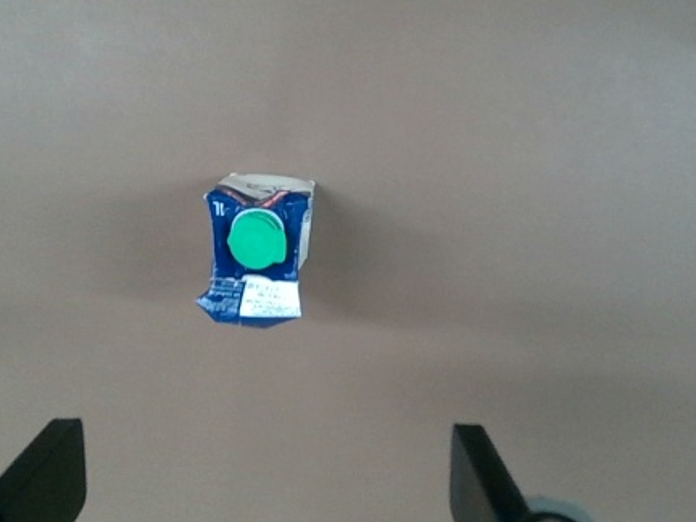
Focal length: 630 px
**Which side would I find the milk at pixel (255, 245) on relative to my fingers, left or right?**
Left.

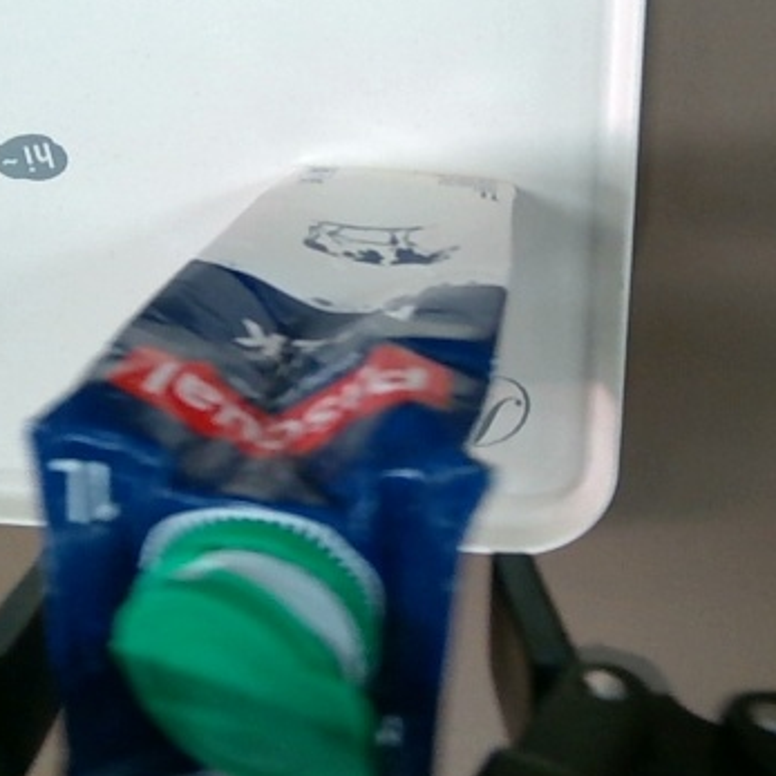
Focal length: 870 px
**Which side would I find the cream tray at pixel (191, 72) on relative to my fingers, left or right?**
Left.

